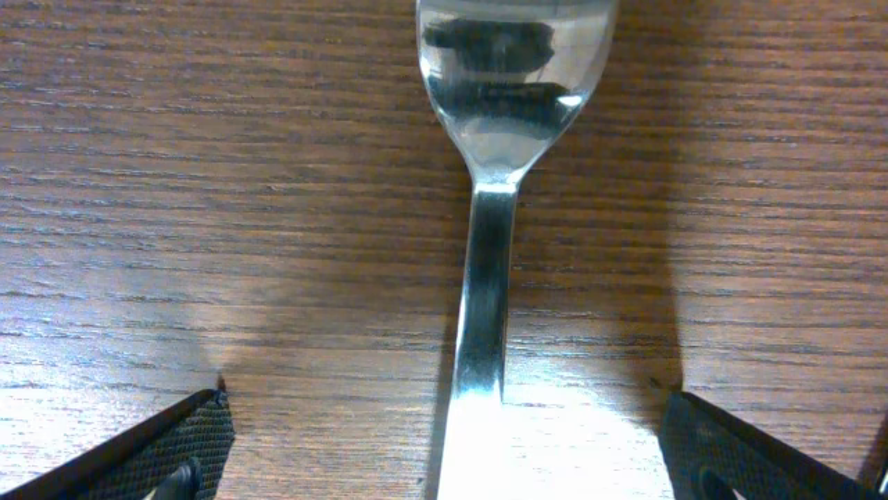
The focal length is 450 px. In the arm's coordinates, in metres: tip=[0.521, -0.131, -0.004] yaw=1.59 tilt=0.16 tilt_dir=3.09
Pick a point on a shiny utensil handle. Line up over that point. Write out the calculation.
Shiny utensil handle: pixel (469, 460)
Going straight down, the gripper lands at: (438, 408)
Gap right in the image ≈ 0.007 m
Gap up in the image ≈ -0.014 m
Image right, in the arm's axes = (cos(yaw), sin(yaw)) = (cos(1.59), sin(1.59)) = (-0.019, 1.000)
Image up, in the arm's axes = (-sin(yaw), cos(yaw)) = (-1.000, -0.019)
Move = gap right × image right + gap up × image up = 0.007 × (-0.019, 1.000) + (-0.014) × (-1.000, -0.019) = (0.014, 0.007) m
Target = tip + move = (0.521, -0.131) + (0.014, 0.007) = (0.535, -0.124) m
Distance to move = √(0.014² + 0.007²) = 0.016 m
Already lined up (within 0.02 m)? 0.016 < 0.02, so yes
